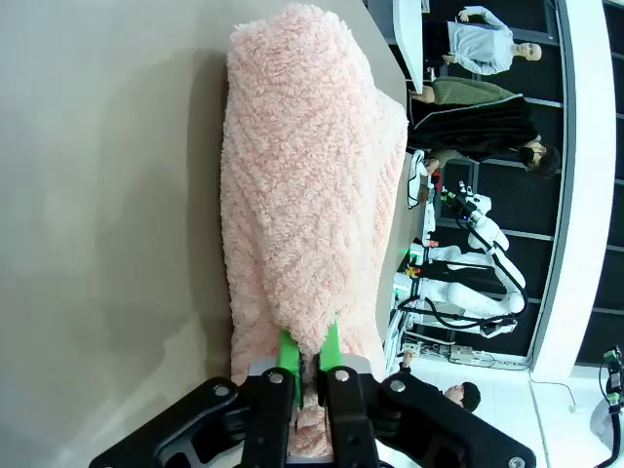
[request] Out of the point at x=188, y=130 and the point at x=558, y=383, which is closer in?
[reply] the point at x=188, y=130
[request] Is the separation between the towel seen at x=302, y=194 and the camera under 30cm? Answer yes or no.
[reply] yes
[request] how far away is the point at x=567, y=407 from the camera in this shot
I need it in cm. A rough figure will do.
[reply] about 316cm
